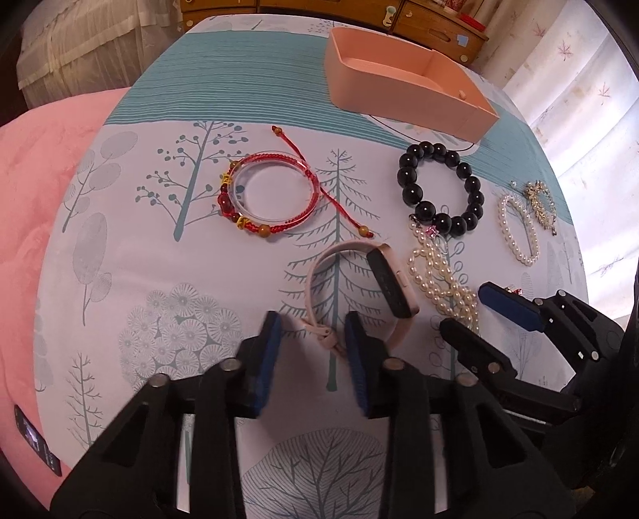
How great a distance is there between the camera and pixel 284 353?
0.406 ft

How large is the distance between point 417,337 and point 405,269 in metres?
0.045

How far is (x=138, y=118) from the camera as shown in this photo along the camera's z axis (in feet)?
0.534

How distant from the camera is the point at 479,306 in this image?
0.150 m

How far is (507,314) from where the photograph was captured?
128 mm

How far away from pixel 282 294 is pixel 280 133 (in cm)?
11.9

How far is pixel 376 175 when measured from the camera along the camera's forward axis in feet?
0.567

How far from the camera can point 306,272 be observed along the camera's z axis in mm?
140

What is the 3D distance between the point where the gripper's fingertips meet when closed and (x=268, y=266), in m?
0.037

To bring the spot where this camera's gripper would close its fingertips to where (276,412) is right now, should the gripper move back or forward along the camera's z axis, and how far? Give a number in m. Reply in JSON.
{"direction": "back", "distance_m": 0.019}

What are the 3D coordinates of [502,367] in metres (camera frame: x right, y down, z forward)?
(0.094, 0.058, 0.085)

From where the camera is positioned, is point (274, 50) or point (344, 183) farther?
point (274, 50)

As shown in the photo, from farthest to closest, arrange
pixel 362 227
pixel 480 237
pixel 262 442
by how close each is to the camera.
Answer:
pixel 480 237 > pixel 362 227 > pixel 262 442

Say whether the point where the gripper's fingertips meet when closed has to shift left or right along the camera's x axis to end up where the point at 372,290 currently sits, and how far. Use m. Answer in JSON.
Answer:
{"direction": "right", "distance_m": 0.035}

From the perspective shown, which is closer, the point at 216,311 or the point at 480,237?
the point at 216,311

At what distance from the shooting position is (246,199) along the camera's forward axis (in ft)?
0.491

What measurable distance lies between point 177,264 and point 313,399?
4.32 inches

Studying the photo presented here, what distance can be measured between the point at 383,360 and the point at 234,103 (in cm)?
21.9

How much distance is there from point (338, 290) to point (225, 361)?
78mm

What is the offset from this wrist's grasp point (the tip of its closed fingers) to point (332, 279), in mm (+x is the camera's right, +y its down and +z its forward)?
(11, -18, 11)

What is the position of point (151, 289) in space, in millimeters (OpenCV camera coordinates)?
(-96, 23, 122)

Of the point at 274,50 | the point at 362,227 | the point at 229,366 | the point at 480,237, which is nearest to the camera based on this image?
the point at 229,366

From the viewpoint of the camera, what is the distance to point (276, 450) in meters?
0.103

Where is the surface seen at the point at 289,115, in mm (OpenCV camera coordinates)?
(-20, -113, 182)

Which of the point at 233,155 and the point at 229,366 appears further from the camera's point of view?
the point at 233,155

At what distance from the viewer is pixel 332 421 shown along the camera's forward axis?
11.4 cm

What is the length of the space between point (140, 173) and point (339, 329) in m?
0.178
